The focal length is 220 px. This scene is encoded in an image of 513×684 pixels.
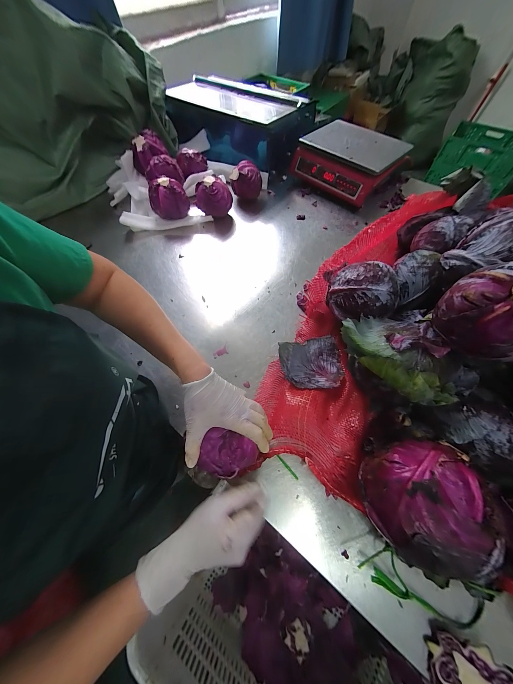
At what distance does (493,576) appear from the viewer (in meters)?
0.26

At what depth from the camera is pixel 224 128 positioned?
2.254 feet

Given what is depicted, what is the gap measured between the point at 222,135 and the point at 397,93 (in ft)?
4.10

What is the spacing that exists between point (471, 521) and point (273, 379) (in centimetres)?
29.6

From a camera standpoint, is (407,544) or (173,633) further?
(173,633)

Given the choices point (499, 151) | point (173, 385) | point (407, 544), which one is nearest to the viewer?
point (407, 544)

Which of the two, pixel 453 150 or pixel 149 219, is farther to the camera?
pixel 453 150

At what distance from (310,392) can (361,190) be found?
565mm

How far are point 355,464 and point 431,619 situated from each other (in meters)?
0.18

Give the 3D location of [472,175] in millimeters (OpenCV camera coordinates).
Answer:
(405, -312, 412)

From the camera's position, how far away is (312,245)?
23.74 inches

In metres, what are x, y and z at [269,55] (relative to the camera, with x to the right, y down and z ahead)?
(0.057, -1.277, 0.981)

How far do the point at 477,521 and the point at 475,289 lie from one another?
24.6cm

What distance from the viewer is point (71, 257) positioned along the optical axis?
0.24 metres

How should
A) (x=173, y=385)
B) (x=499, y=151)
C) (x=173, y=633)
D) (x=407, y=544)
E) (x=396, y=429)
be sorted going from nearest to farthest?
(x=407, y=544) → (x=396, y=429) → (x=173, y=385) → (x=173, y=633) → (x=499, y=151)

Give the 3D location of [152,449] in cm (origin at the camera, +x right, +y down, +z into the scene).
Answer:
(-18.0, 18.6, 38.2)

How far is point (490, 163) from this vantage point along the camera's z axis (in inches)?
44.53

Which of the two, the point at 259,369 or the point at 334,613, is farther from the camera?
the point at 334,613

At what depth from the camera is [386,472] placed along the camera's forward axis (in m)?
0.27

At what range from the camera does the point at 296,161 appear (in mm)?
673

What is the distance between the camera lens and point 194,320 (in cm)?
51.4

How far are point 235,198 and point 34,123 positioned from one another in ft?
1.59

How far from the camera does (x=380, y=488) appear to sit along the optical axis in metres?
0.27
